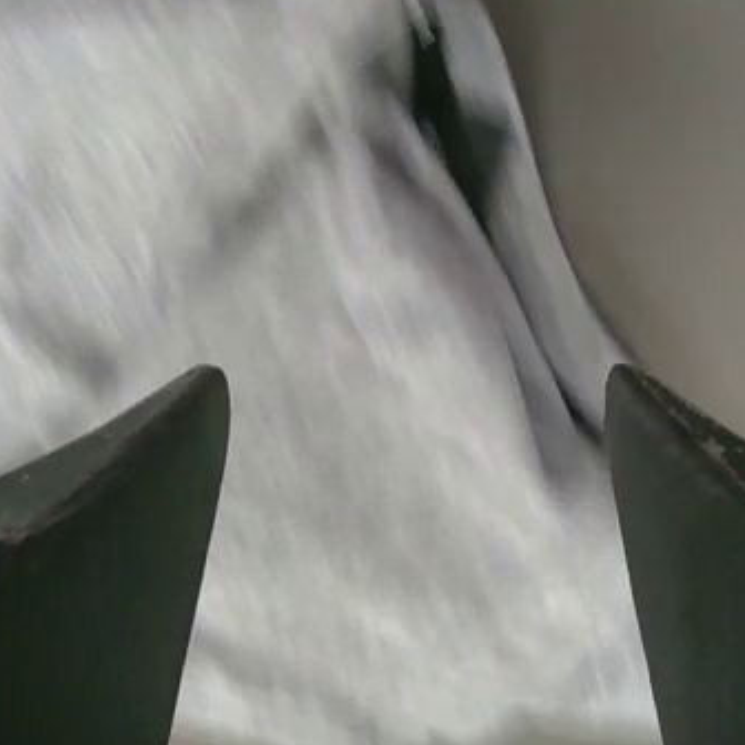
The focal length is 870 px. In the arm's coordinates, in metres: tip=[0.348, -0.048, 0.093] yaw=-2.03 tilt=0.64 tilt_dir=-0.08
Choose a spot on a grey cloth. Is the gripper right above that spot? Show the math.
Grey cloth: at (69, 147)
Spot straight below the gripper: (492, 270)
Offset right in the image ≈ -0.118 m
Offset up in the image ≈ 0.025 m
Image right, in the arm's axes = (cos(yaw), sin(yaw)) = (cos(-2.03), sin(-2.03)) = (-0.443, -0.896)
Image up, in the arm's axes = (-sin(yaw), cos(yaw)) = (0.896, -0.443)
Move = offset right × image right + offset up × image up = -0.118 × (-0.443, -0.896) + 0.025 × (0.896, -0.443) = (0.075, 0.095) m
New position = tip + move = (0.348, -0.048) + (0.075, 0.095) = (0.423, 0.047) m
Length of the move = √(0.075² + 0.095²) = 0.121 m
Lined up (within 0.02 m)? 0.121 ≥ 0.02, so no
